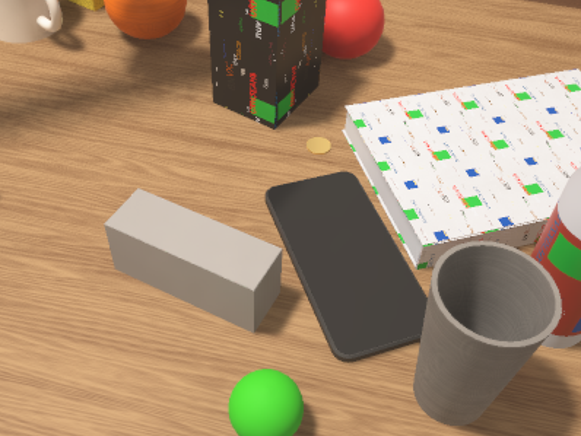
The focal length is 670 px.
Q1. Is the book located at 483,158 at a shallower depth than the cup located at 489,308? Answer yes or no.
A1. no

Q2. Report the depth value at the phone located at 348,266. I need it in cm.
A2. 46.7

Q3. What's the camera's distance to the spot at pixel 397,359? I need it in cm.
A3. 42.9

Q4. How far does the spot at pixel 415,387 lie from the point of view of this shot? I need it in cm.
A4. 40.7

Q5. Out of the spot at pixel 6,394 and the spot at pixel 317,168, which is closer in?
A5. spot at pixel 6,394

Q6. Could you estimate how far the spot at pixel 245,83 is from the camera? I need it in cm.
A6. 55.5

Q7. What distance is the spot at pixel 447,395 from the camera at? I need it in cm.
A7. 37.2

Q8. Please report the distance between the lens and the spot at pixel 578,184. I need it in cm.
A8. 36.4

